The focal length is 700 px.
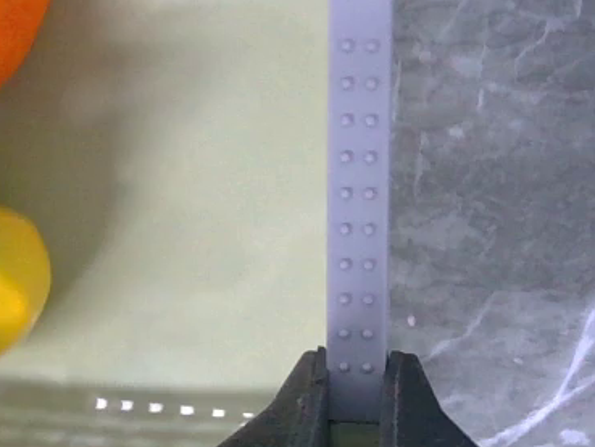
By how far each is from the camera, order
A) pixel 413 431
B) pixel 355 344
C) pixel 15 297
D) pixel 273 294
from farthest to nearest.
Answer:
1. pixel 273 294
2. pixel 15 297
3. pixel 355 344
4. pixel 413 431

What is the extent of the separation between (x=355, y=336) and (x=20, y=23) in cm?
11.4

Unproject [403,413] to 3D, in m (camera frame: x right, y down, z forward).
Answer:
(0.016, 0.028, 0.101)

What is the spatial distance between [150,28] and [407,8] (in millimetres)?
71

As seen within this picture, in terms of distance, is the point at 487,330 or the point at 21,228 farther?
the point at 487,330

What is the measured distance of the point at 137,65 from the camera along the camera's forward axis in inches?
7.79

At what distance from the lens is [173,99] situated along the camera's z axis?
0.20m

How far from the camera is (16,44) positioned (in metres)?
0.18

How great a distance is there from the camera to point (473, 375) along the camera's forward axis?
0.21 m

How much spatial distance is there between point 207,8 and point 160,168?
0.04 metres

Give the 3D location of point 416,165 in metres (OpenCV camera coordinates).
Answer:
(0.035, -0.017, 0.206)

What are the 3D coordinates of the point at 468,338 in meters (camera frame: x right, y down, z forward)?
(0.052, 0.035, 0.206)

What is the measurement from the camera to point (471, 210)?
0.20 m

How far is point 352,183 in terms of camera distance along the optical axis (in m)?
0.12

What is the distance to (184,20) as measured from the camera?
19.6 centimetres

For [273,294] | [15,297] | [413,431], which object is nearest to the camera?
[413,431]

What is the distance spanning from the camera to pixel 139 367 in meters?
0.21

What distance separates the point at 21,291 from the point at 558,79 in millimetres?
153

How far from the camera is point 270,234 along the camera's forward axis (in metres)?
0.20

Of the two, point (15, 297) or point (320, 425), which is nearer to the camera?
point (320, 425)

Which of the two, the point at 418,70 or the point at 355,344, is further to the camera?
the point at 418,70

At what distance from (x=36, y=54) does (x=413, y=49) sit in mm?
102

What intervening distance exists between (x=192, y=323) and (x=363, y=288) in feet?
0.31
